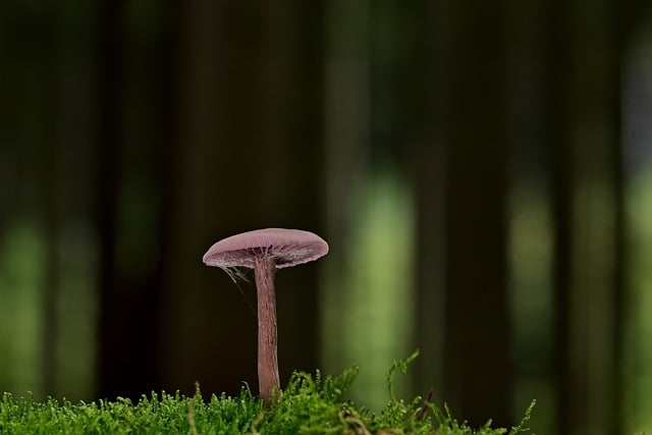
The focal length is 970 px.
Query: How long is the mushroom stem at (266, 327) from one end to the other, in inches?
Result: roughly 2 in
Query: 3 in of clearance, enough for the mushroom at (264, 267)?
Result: yes
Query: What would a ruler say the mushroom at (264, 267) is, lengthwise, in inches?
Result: roughly 2 in
